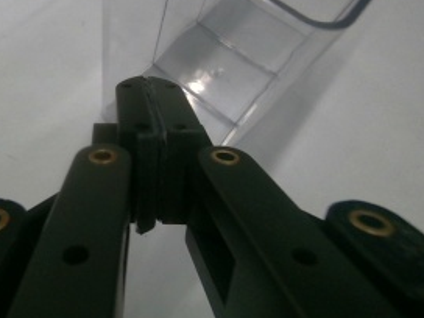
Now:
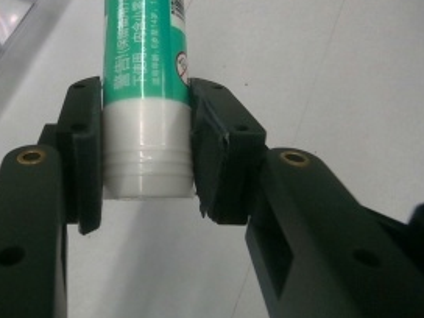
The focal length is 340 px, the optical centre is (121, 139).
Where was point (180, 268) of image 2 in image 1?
out of view
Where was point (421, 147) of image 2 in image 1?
out of view
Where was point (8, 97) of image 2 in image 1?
hidden
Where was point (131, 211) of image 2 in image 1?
out of view
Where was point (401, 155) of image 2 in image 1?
out of view
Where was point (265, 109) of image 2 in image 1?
out of view
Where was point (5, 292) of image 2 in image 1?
on the gripper
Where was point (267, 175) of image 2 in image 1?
on the gripper
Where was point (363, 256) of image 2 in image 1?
on the gripper
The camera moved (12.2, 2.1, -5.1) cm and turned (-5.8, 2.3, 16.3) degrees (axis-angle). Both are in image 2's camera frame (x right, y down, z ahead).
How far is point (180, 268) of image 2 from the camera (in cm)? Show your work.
Match in image 1: out of view, so can't triangulate
Depth ≈ 16.8 cm
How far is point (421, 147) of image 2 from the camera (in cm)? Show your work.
Match in image 1: out of view, so can't triangulate
Depth ≈ 18.9 cm
